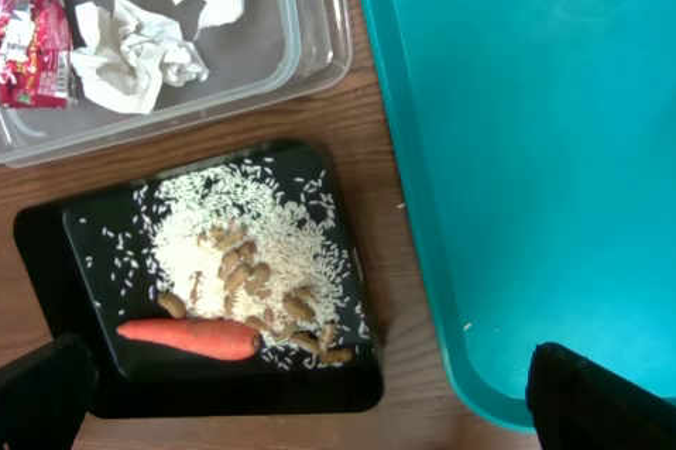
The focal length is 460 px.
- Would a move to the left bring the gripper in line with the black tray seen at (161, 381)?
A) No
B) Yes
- B
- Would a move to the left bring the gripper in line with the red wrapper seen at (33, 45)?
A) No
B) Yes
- B
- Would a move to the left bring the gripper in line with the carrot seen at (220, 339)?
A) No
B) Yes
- B
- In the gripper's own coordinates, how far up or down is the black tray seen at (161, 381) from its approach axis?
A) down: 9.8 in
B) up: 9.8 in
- A
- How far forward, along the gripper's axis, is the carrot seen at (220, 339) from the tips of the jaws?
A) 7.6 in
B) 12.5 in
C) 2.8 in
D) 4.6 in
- A
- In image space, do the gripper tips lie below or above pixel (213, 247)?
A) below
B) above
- A
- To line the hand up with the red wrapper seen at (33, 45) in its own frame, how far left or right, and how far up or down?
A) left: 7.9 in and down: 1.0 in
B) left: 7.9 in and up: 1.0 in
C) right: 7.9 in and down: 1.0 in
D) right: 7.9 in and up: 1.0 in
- B
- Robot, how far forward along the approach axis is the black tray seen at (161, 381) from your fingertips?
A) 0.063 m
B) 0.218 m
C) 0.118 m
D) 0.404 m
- B
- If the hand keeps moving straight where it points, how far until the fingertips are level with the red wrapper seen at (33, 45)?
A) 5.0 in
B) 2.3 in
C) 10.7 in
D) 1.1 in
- C
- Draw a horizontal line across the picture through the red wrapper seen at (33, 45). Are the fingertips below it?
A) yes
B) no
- A
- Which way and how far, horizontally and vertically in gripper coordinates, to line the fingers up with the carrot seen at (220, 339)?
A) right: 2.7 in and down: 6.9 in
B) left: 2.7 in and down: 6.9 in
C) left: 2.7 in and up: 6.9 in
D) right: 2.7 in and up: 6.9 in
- B
